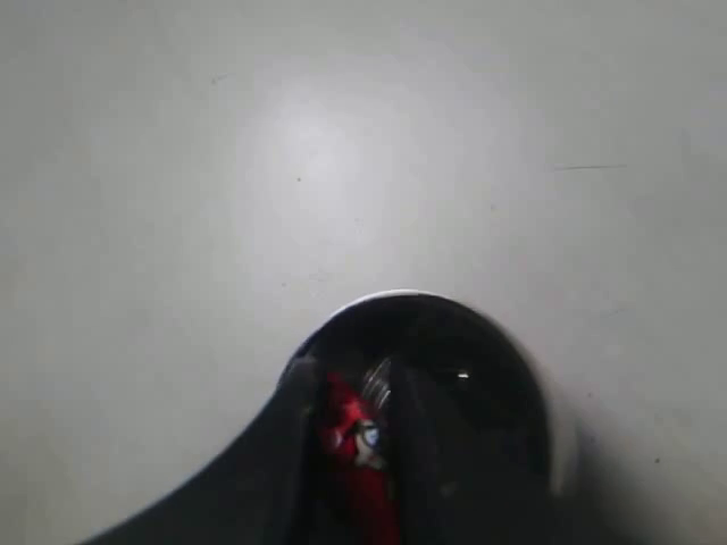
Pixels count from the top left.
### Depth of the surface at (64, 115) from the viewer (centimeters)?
33.8 cm.

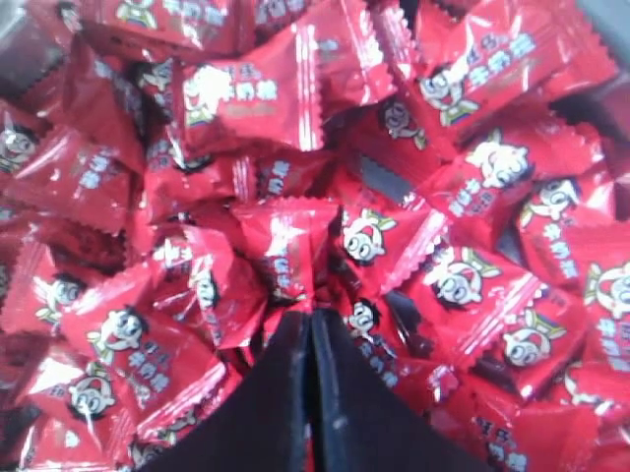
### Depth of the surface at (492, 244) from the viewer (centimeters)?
13.0 cm.

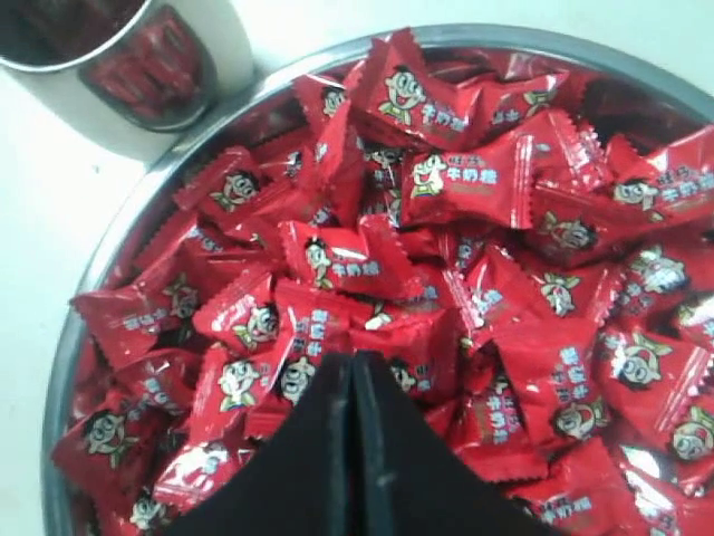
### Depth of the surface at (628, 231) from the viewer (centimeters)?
15.5 cm.

